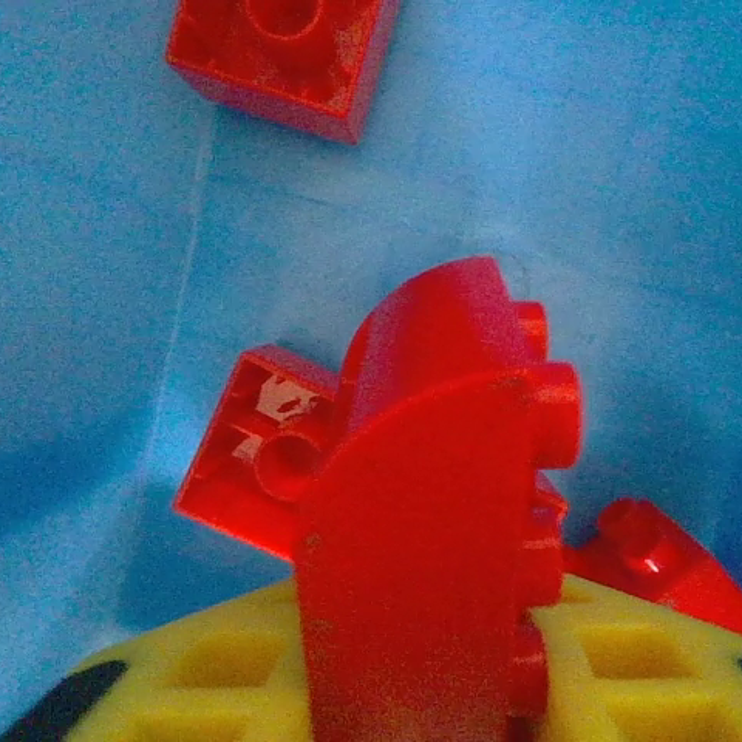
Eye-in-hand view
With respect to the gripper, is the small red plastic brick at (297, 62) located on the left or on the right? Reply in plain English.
Left, judging by the image.
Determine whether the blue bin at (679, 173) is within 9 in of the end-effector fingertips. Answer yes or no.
yes
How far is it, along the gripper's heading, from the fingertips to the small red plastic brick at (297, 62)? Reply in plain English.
Something like 1.9 in.
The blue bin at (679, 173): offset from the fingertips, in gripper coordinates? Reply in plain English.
Shift 2.0 in to the right, 2.2 in up and 2.4 in forward.
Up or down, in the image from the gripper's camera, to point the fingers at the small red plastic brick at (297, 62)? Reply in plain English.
Up from the camera's view.
